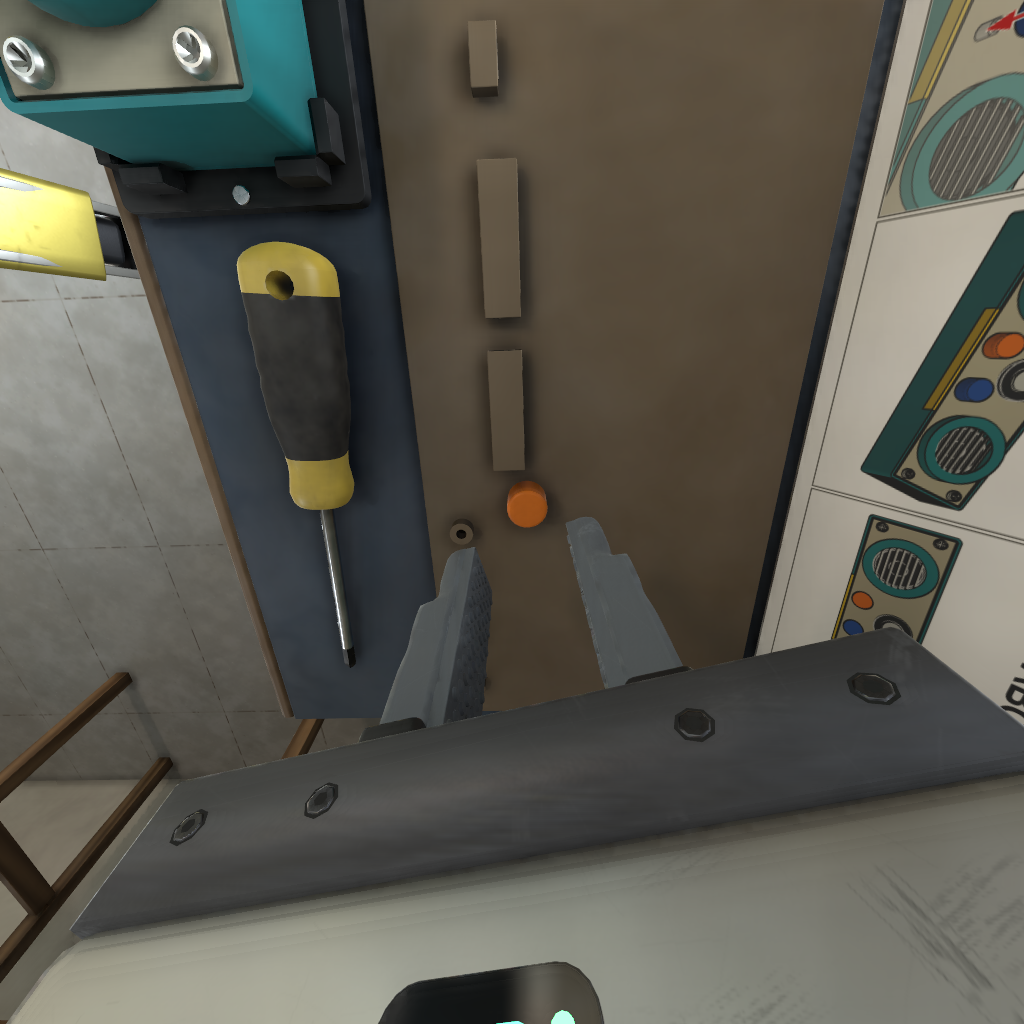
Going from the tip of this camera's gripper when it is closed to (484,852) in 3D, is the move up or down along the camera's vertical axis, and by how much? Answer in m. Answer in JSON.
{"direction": "down", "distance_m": 0.021}

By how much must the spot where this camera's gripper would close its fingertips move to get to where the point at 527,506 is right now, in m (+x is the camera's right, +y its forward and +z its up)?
(0.001, 0.040, 0.019)

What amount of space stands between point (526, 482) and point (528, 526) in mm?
21

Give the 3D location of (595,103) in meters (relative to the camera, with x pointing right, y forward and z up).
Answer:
(0.029, 0.148, 0.140)

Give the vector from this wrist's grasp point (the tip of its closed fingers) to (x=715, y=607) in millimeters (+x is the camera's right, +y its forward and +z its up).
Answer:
(101, 75, -34)

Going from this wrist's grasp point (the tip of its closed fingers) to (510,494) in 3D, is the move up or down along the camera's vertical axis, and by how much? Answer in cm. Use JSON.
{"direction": "up", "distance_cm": 2.4}

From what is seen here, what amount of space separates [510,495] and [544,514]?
1.8cm

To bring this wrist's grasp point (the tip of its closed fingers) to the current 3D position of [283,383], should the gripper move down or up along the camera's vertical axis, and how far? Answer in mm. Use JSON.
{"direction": "up", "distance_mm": 64}

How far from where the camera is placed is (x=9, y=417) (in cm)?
106.7

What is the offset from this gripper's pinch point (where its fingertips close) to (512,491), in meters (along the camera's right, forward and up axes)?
(-0.005, 0.045, 0.025)

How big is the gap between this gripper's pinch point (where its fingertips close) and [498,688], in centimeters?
13.2

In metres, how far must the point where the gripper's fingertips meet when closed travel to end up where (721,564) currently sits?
0.12

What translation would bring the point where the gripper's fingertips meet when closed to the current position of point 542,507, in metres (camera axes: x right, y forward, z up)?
(0.008, 0.040, 0.018)

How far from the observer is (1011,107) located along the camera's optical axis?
0.12 m

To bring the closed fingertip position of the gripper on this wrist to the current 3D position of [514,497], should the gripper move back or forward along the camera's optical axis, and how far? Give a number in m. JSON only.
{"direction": "forward", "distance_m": 0.038}

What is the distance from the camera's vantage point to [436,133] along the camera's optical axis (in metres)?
0.15

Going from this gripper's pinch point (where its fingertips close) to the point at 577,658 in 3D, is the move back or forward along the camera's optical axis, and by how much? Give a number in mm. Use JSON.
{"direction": "forward", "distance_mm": 90}

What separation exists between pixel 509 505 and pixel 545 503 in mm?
16

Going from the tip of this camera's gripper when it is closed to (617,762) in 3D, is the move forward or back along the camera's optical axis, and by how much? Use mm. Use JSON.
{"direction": "back", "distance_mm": 100}

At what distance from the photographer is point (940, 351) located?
14.8 centimetres
